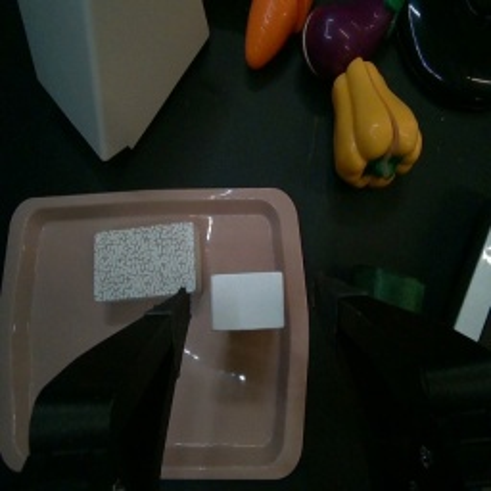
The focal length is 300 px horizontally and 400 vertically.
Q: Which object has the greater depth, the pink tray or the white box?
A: The pink tray.
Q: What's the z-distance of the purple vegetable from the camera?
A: 7.0 in.
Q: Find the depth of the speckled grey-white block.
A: 7.1 in.
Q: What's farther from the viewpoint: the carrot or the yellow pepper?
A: The carrot.
